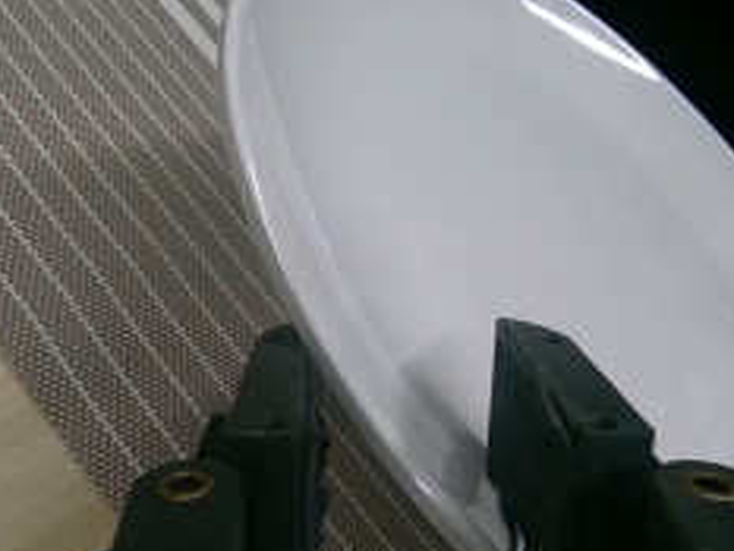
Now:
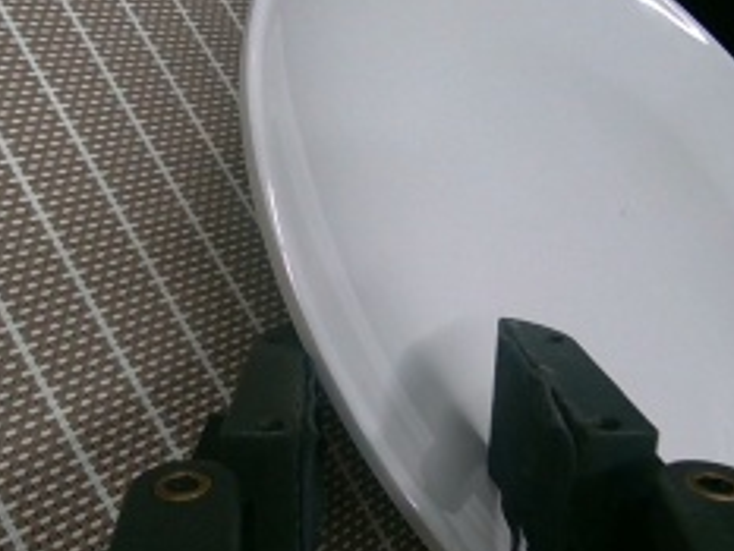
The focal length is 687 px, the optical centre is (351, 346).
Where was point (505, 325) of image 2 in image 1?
on the gripper
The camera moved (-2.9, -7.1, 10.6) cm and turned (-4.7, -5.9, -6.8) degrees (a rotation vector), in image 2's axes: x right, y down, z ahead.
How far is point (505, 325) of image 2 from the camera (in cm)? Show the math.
Same point in image 1: it moves with the camera, so can't triangulate
Depth by eye ≈ 10.0 cm
